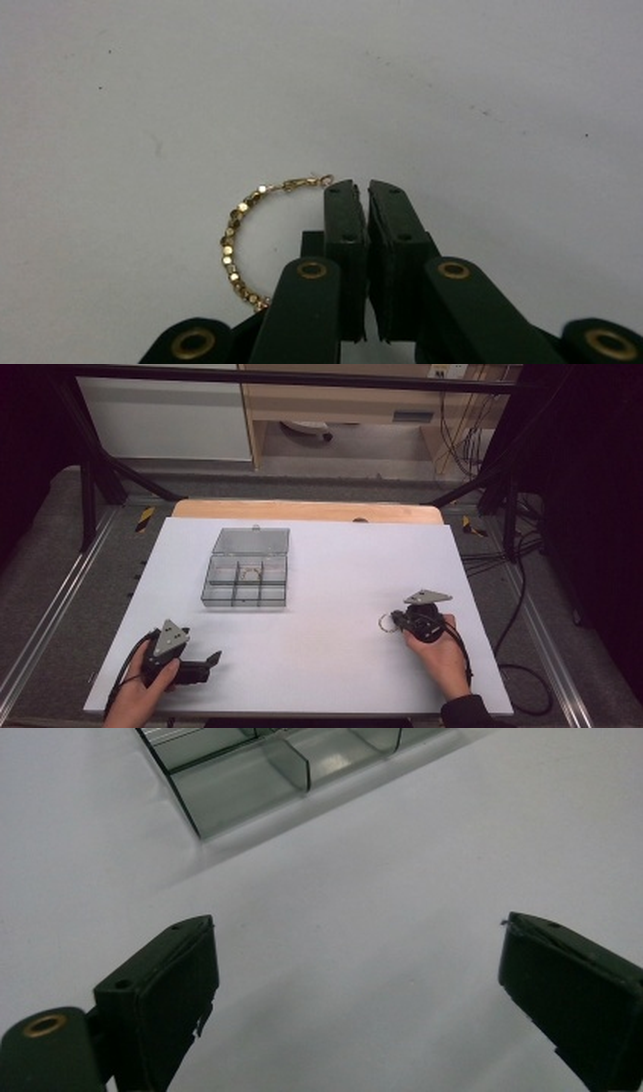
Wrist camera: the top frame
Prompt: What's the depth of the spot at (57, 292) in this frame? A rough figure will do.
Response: Relative to the camera, the spot at (57, 292) sits at a depth of 11cm.

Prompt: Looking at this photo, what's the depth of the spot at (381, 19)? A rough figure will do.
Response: The range from the camera to the spot at (381, 19) is 16cm.

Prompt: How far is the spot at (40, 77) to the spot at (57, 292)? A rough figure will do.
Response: A straight line from the spot at (40, 77) to the spot at (57, 292) would be 9cm long.

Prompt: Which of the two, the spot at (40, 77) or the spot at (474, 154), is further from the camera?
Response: Of the two, the spot at (40, 77) and the spot at (474, 154), the farther is the spot at (40, 77).

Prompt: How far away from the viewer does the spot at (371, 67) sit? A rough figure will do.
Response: In camera coordinates, the spot at (371, 67) has a depth of 14cm.

